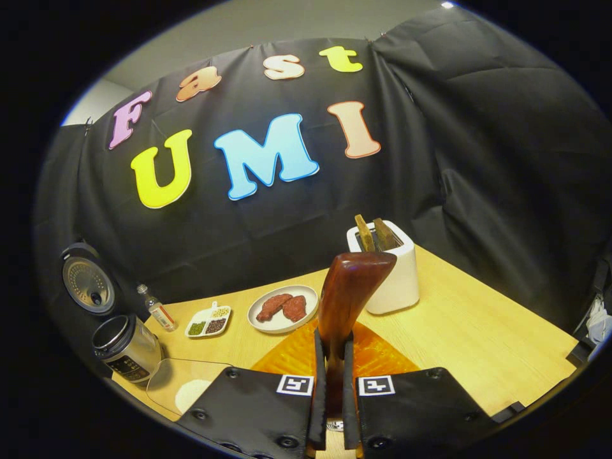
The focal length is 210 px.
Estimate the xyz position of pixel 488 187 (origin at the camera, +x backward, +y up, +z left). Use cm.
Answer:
(-53.1, 19.4, -68.2)

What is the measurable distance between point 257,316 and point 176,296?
0.567m

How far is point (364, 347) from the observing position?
9.3 cm

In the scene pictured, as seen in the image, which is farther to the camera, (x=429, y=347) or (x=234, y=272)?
(x=234, y=272)

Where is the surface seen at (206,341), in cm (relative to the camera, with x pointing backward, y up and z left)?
(-43.7, -34.4, 29.4)

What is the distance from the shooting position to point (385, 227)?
0.408m

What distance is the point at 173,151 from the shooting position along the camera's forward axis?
67.9 centimetres

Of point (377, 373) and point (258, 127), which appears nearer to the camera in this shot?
point (377, 373)

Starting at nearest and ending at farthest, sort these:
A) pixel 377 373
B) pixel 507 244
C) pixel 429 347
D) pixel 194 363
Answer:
1. pixel 377 373
2. pixel 429 347
3. pixel 194 363
4. pixel 507 244

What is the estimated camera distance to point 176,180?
0.696 metres

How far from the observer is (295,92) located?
73.8 centimetres

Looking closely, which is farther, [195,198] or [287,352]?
[195,198]

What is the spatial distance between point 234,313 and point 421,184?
94.5 centimetres

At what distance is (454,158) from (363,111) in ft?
1.575

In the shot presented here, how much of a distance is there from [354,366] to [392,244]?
0.322m

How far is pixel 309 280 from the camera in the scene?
64.1cm

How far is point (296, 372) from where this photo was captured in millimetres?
74

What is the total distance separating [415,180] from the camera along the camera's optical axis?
808 mm

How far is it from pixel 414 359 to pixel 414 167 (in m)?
0.863

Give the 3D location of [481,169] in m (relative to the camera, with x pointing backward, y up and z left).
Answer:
(-0.536, 0.276, -0.662)

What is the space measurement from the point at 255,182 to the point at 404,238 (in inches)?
24.05

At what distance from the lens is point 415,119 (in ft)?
2.374

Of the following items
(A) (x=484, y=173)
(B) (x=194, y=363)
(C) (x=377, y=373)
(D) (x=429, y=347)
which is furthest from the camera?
(A) (x=484, y=173)
